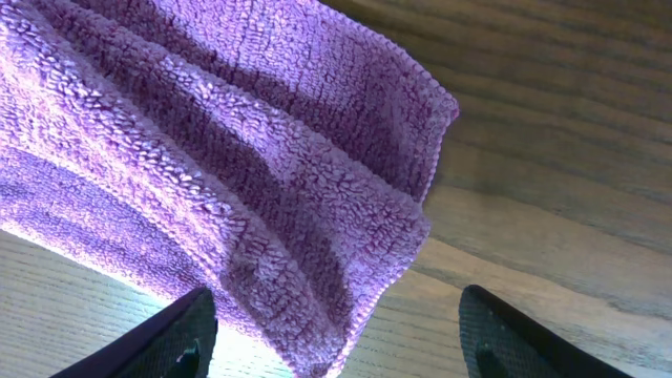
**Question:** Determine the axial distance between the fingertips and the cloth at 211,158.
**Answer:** 0.030 m ahead.

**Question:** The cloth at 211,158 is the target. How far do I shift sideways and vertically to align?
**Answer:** Approximately 0.039 m to the left and 0.035 m up.

